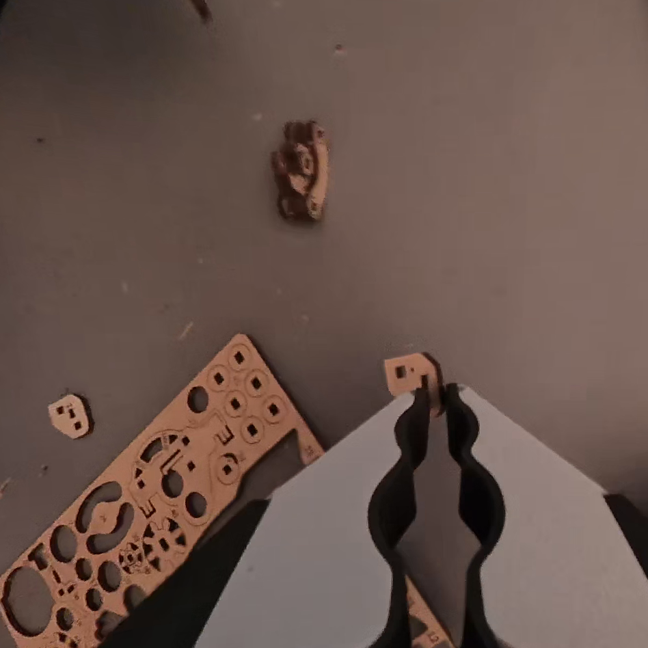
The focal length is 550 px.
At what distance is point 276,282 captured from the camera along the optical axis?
8.61 inches

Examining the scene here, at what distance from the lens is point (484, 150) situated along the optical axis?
0.18 m

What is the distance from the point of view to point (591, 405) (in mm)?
154

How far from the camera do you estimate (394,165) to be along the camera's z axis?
20.1 cm

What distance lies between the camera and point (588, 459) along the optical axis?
0.495ft

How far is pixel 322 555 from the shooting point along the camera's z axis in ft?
0.27

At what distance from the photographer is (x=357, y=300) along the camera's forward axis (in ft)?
0.66

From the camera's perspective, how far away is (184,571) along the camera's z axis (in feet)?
0.27

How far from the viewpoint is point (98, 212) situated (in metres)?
0.27
